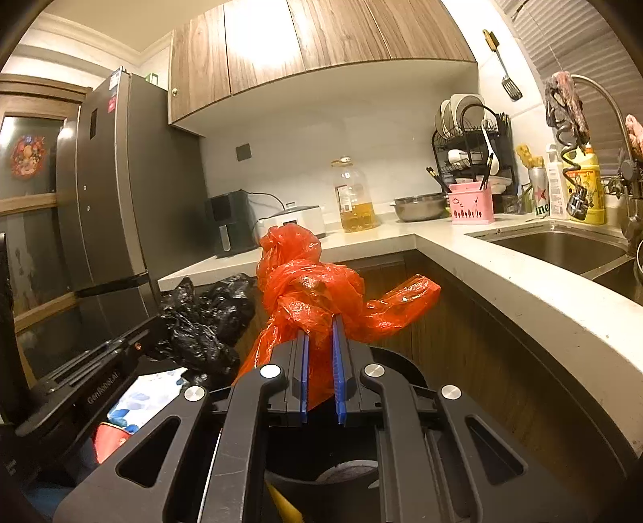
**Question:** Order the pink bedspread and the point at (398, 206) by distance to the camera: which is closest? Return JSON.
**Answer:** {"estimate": null}

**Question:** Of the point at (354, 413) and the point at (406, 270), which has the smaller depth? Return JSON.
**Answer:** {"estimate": "point at (354, 413)"}

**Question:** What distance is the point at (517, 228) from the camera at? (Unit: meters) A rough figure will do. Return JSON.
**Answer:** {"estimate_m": 0.54}

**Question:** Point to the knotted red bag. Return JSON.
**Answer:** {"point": [310, 282]}

